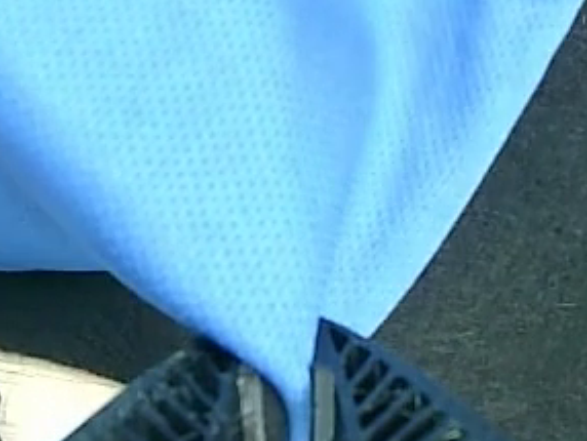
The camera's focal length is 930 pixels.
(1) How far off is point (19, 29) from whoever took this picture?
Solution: Approx. 13.0 centimeters.
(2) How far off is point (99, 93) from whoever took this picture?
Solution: Approx. 12.9 centimeters.
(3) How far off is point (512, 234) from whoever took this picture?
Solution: Approx. 20.1 centimeters.
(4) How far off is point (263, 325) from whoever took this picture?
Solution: Approx. 12.5 centimeters.
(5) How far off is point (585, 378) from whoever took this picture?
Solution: Approx. 21.3 centimeters.
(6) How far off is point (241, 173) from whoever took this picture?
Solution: Approx. 12.9 centimeters.
